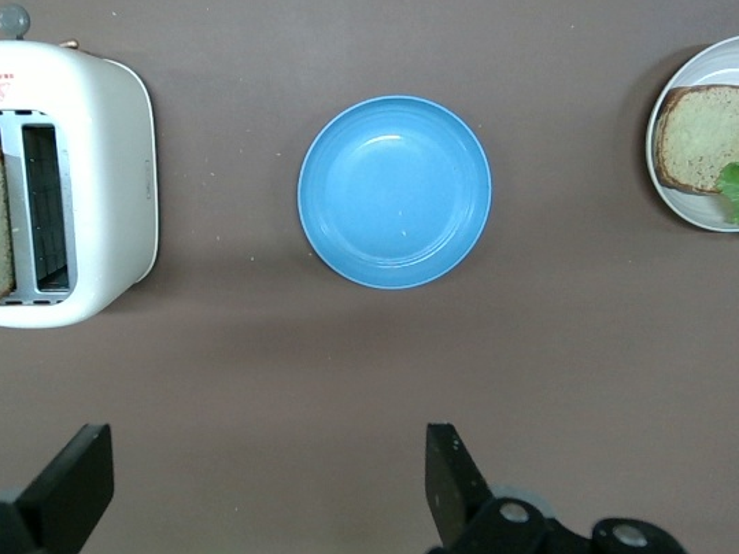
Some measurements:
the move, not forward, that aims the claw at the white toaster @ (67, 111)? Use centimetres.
Left: 16.4 centimetres, up: 13.2 centimetres.
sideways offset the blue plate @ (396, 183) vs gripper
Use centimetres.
Right: 10.6 centimetres.
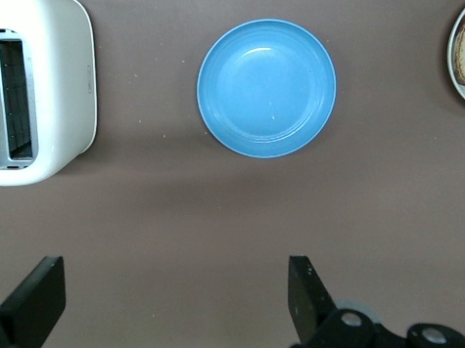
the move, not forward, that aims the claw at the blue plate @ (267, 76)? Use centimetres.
Right: 10.5 centimetres, up: 9.1 centimetres.
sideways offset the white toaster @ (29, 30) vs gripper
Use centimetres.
Left: 16.6 centimetres.
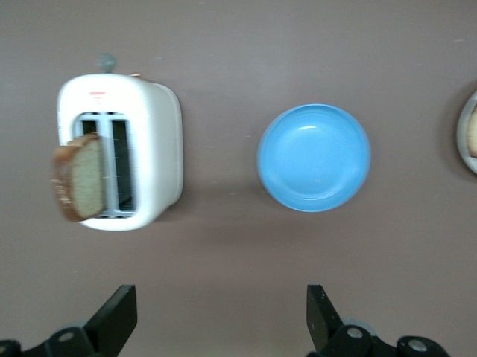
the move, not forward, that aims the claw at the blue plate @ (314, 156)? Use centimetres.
Right: 14.6 centimetres, up: 7.6 centimetres.
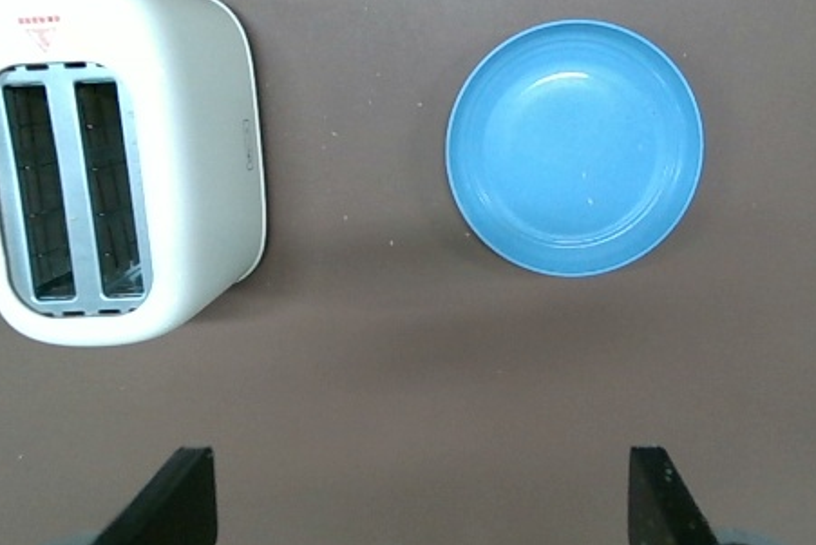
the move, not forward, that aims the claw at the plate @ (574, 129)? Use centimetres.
Right: 9.2 centimetres, up: 8.0 centimetres.
